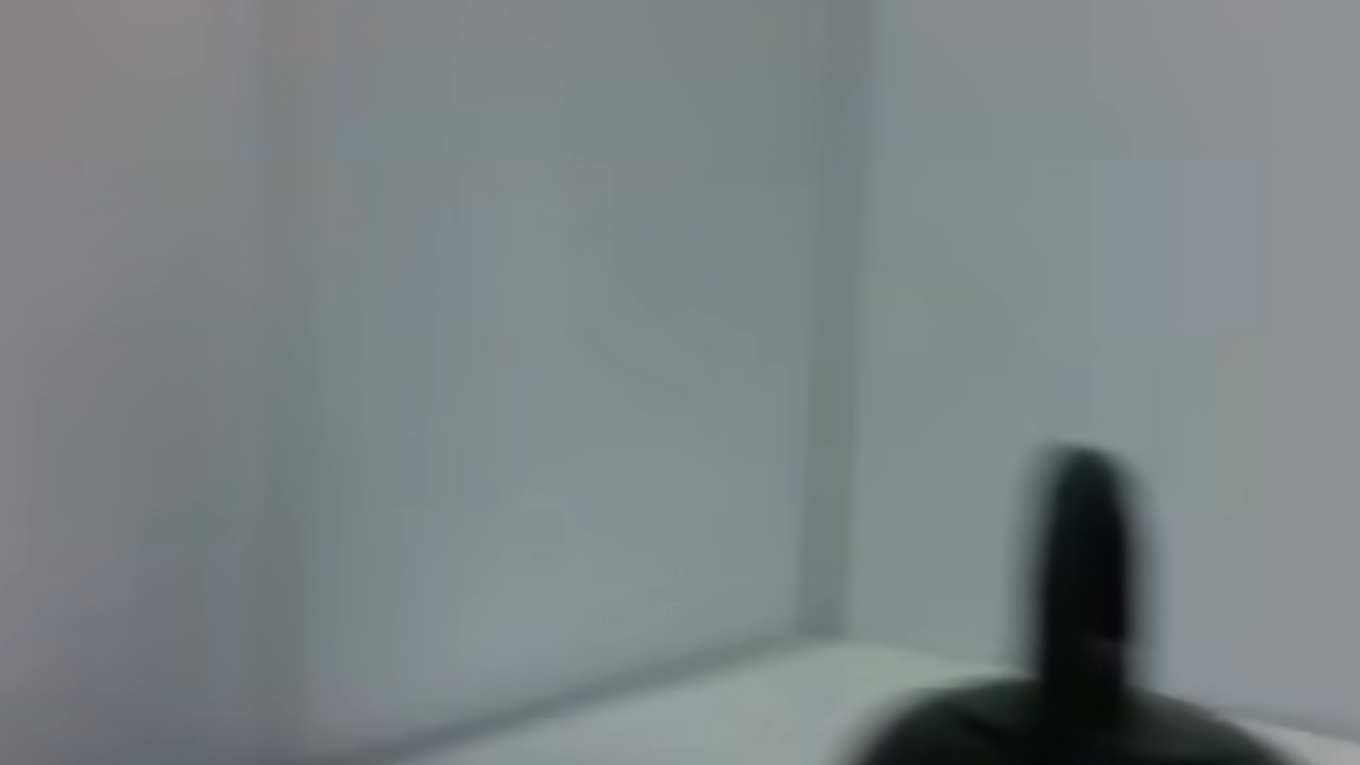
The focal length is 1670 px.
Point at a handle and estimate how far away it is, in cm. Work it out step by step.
Location: (1083, 559)
Opposite edges: (1080, 725), (1090, 450)
Span in pixels = √((1090 − 1080)² + (725 − 450)²) = 275 px
True span ≈ 6.8 cm
Depth = focal length × true span ÷ span in pixels = 1670 × 6.8 ÷ 275 = 41.3 cm
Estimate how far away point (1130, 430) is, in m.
0.835
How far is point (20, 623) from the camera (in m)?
0.524
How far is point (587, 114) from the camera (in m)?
0.713
